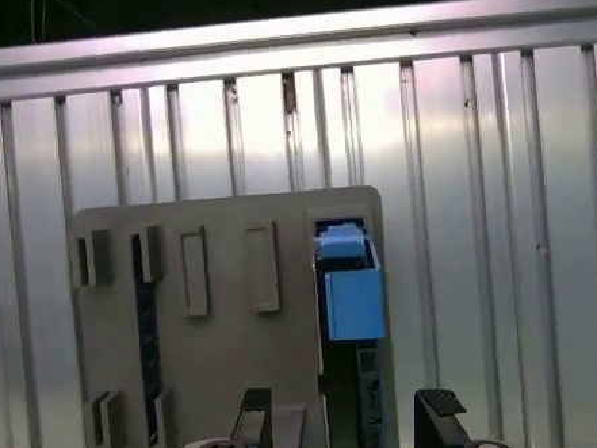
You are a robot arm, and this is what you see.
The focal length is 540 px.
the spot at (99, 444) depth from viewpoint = 35.1 cm.
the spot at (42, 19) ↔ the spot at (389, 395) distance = 121.6 cm.
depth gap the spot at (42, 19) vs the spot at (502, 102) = 86.0 cm.
